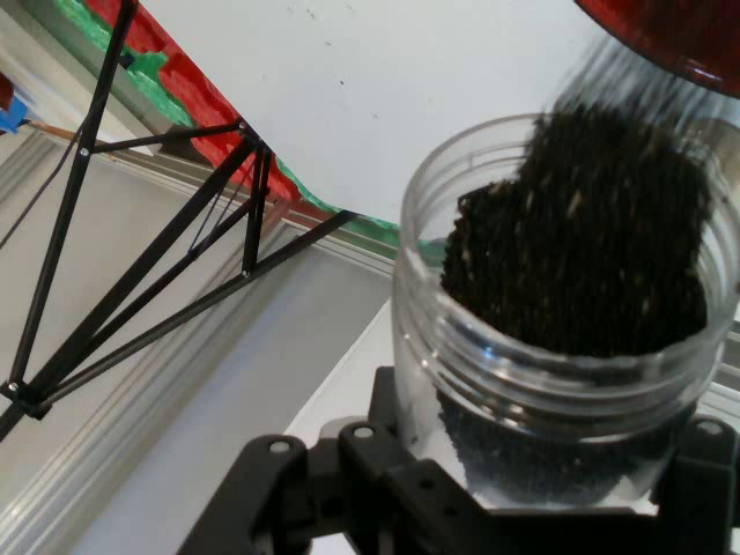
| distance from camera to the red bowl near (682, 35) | 219 millimeters |
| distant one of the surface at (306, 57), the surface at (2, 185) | the surface at (2, 185) |
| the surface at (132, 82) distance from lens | 1153 millimeters |
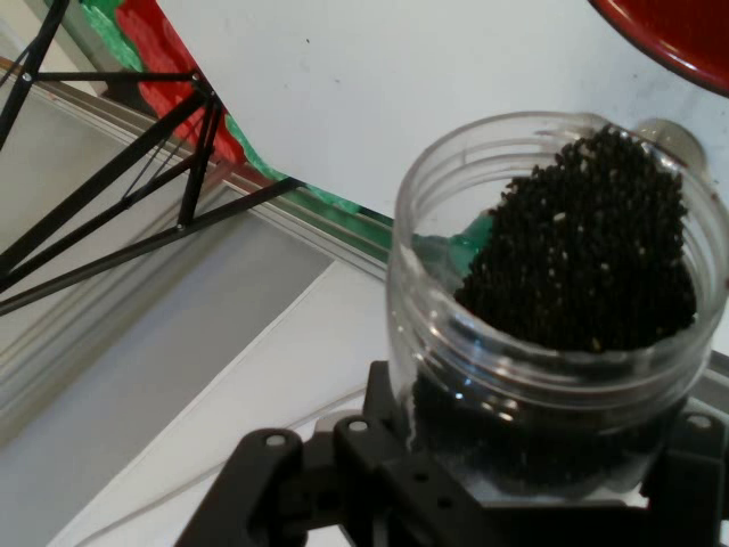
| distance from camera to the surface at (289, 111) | 639 millimeters |
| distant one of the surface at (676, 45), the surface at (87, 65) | the surface at (87, 65) |
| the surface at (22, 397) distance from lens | 1012 millimeters |
